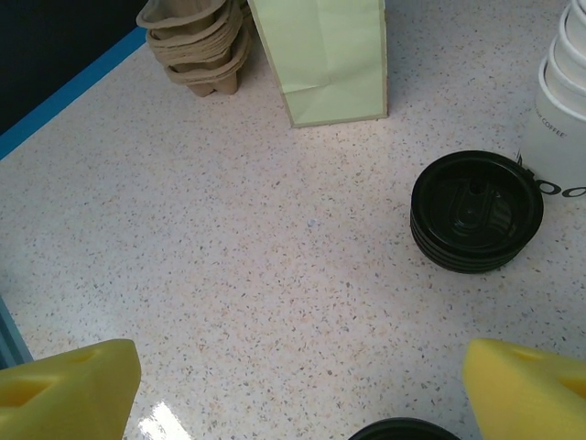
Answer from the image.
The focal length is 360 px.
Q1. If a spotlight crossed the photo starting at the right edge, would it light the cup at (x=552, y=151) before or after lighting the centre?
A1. before

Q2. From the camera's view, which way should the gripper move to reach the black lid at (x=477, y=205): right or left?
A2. right

